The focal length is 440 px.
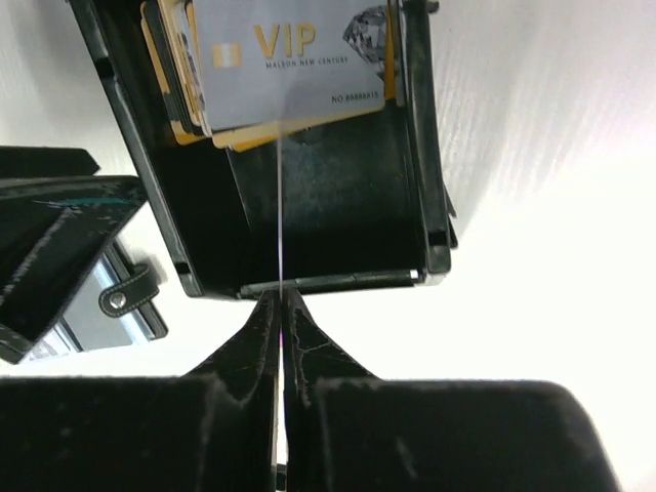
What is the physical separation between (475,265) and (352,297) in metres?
0.08

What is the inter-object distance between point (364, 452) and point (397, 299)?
0.27 metres

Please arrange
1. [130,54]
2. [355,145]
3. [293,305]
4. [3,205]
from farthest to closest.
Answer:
1. [355,145]
2. [130,54]
3. [3,205]
4. [293,305]

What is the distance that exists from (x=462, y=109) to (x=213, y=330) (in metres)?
0.22

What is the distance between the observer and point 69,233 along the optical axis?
16.5 centimetres

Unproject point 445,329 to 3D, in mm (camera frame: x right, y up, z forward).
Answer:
(77, -56, 304)

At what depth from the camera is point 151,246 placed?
0.953 ft

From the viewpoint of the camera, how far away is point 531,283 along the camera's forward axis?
280 mm

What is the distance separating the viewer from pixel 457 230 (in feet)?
0.87

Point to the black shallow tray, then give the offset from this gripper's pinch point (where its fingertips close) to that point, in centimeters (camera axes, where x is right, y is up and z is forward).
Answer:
(160, 195), offset (-5.5, 3.9, 3.4)

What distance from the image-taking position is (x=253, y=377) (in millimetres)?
76

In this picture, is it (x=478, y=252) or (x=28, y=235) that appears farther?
(x=478, y=252)

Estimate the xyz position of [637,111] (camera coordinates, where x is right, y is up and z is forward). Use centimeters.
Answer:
(14.8, 6.5, 22.8)

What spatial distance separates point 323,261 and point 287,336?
0.491 feet

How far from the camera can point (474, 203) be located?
25.7cm

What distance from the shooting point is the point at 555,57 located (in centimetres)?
21.8

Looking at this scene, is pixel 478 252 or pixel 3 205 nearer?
pixel 3 205

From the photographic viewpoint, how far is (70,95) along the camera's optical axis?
243 millimetres
